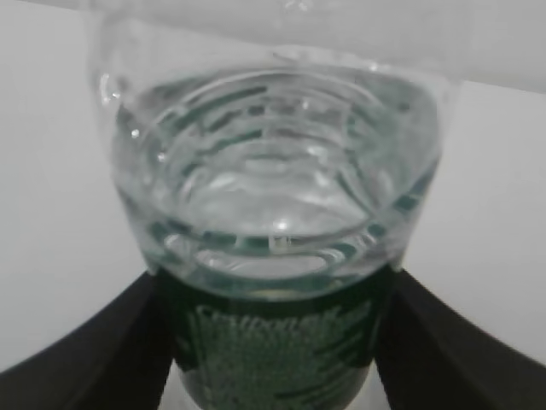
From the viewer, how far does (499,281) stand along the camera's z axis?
159 millimetres

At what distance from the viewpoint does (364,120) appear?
0.855ft

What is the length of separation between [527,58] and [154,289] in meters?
0.29

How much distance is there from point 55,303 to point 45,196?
0.06m

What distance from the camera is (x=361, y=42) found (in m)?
0.31

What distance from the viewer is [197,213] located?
0.634 feet

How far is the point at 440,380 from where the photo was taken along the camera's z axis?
7.6 cm

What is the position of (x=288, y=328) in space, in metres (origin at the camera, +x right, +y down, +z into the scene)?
(0.002, 0.023, 0.068)

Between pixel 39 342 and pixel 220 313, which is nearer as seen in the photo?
pixel 220 313

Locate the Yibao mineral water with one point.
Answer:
(274, 196)

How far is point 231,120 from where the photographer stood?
0.814 ft

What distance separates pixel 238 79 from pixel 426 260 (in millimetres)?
178

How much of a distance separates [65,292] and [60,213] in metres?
0.04

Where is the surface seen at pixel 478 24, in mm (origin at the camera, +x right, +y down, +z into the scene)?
(135, -110, 281)

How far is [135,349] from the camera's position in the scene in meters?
0.09

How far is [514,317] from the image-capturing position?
148 millimetres

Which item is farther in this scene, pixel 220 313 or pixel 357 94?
pixel 357 94

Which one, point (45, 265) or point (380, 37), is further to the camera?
point (380, 37)
